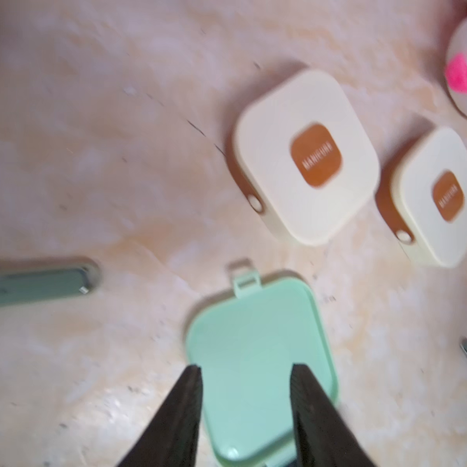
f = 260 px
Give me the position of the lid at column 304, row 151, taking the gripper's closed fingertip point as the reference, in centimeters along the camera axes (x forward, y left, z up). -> (9.3, -4.3, 10.4)
